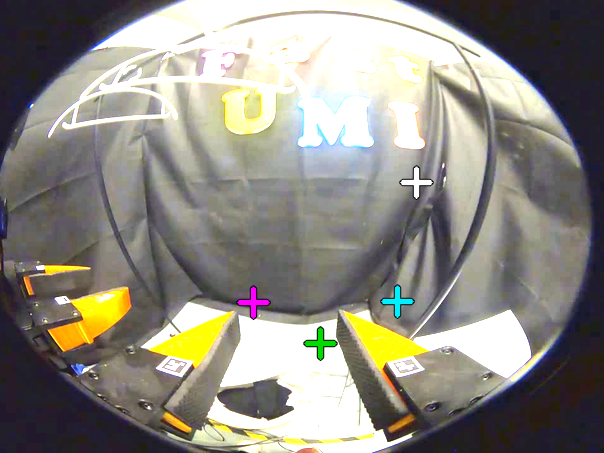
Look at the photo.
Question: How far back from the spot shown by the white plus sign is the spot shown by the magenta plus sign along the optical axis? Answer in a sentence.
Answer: The gap is 30.7 cm.

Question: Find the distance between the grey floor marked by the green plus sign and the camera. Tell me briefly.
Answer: About 100.6 cm from the camera.

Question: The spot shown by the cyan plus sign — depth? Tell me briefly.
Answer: Looks like 106.0 cm.

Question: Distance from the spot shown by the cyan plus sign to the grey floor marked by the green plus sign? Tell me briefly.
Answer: Approximately 54.7 cm.

